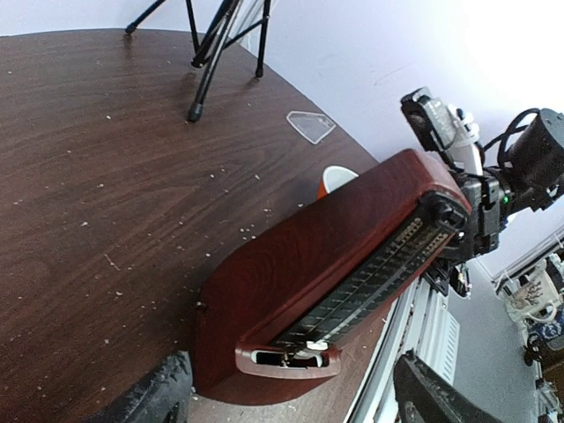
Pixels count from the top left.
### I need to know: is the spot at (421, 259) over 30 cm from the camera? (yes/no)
No

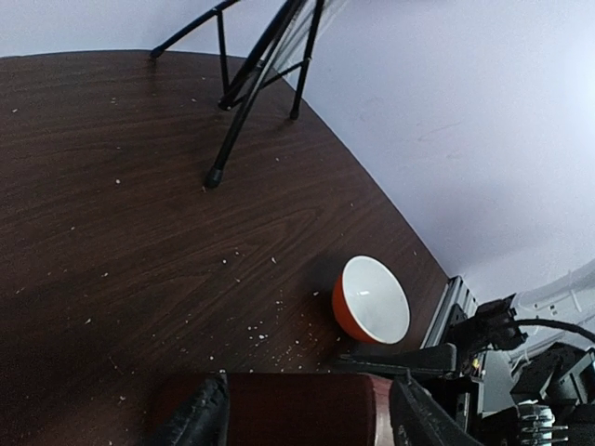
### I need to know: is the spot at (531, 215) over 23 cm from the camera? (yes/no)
Yes

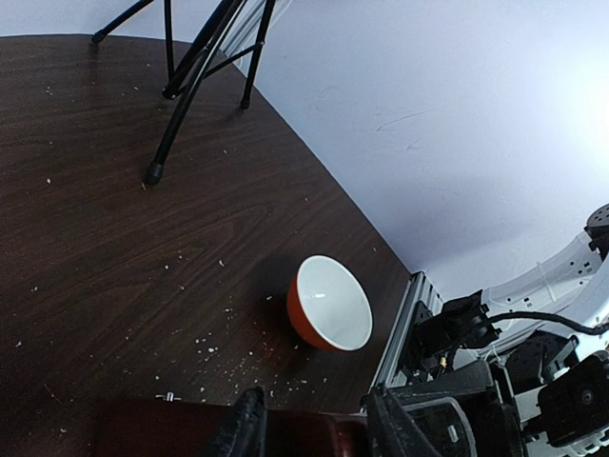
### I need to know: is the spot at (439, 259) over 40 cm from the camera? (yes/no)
Yes

